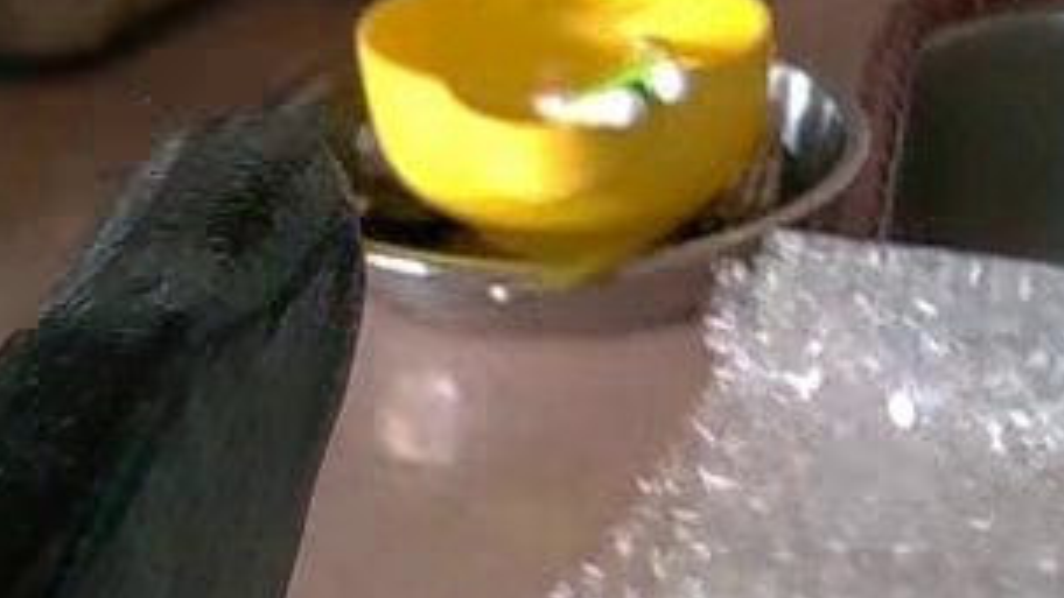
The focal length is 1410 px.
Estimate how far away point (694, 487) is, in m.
0.259
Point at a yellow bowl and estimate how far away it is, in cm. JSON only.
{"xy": [551, 19], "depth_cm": 42.9}
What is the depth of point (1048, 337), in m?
0.275
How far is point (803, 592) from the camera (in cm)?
23.4
